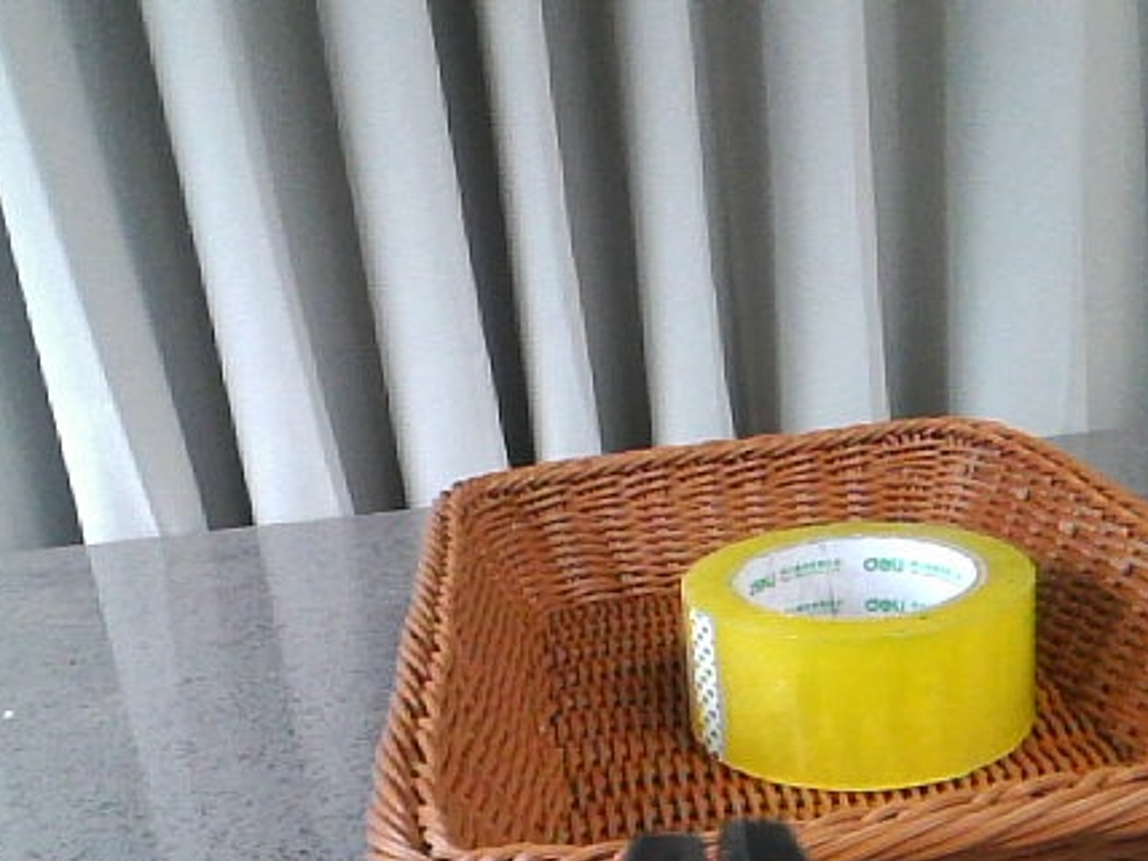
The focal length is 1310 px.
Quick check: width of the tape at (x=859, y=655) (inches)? 4.1 inches
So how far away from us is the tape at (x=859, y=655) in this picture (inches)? 14.4 inches
